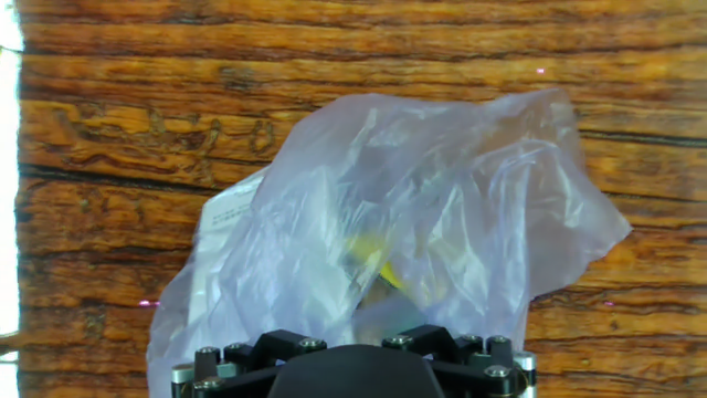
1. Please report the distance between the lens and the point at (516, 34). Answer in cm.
37.2
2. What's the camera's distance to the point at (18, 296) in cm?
39.1
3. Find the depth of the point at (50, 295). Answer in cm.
38.9
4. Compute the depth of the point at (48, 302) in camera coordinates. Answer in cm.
38.9
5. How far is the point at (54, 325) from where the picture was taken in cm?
38.8
